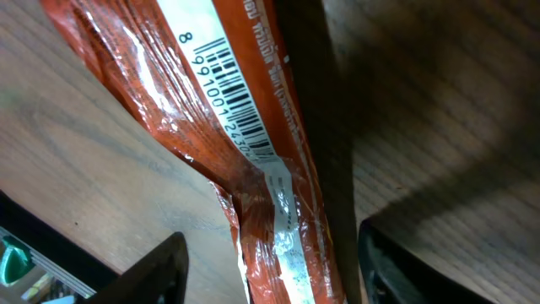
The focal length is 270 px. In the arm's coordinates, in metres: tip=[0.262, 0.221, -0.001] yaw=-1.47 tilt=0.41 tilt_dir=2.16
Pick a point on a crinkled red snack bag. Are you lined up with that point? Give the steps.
Crinkled red snack bag: at (186, 57)
Spot straight below the gripper: (266, 251)
Offset right in the picture ≈ -0.018 m
Offset up in the picture ≈ 0.065 m
Picture right, in the arm's axes = (cos(yaw), sin(yaw)) = (cos(-1.47), sin(-1.47)) = (0.101, -0.995)
Picture up, in the arm's axes = (-sin(yaw), cos(yaw)) = (0.995, 0.101)
Move = offset right · picture right + offset up · picture up = -0.018 · (0.101, -0.995) + 0.065 · (0.995, 0.101) = (0.063, 0.024) m
New position = tip + move = (0.262, 0.221) + (0.063, 0.024) = (0.325, 0.245) m
Length of the move = √(0.063² + 0.024²) = 0.067 m
Lined up (within 0.02 m)? 0.067 ≥ 0.02, so no
